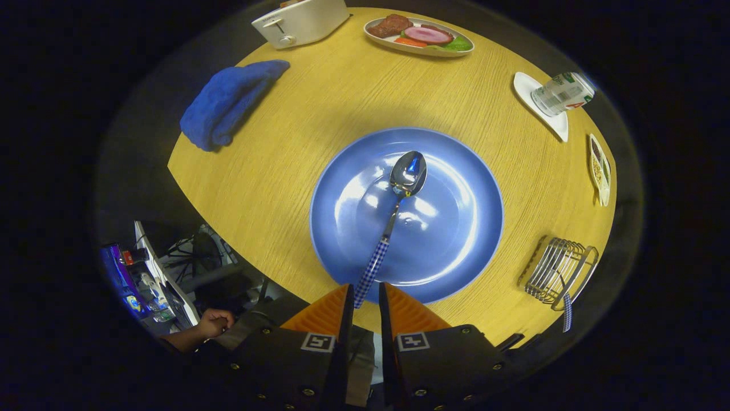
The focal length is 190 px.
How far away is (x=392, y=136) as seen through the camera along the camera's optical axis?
6.89 inches

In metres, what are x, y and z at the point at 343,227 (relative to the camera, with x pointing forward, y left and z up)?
(0.201, 0.029, -0.018)

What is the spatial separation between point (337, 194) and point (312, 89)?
0.19 m

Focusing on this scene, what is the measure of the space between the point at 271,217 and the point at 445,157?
0.744 ft

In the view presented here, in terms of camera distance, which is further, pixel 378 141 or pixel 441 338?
pixel 378 141

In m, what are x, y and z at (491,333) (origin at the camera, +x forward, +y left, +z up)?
(0.197, -0.206, -0.232)

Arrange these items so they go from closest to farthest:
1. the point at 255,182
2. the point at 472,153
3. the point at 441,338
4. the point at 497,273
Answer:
the point at 441,338 < the point at 472,153 < the point at 497,273 < the point at 255,182

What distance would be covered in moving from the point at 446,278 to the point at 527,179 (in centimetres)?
18.4

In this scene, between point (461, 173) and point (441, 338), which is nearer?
point (441, 338)

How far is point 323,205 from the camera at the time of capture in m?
0.19

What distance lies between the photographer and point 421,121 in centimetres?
19.3

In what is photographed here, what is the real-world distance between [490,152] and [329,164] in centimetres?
19.0

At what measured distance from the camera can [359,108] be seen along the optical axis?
0.659 feet

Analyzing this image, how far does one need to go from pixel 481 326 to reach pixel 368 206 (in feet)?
0.90

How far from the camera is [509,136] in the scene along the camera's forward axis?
17.9 centimetres

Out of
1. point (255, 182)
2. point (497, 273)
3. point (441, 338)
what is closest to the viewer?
point (441, 338)

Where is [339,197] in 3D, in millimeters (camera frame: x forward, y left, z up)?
(197, 32, 19)

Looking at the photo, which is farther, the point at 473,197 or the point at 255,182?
the point at 255,182

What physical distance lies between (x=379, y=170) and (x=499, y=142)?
0.17 m

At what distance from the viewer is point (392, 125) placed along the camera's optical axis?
0.20 meters

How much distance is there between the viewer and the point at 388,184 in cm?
19.5

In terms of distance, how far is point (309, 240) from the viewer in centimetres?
21.6

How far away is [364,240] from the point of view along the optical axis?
0.660 feet
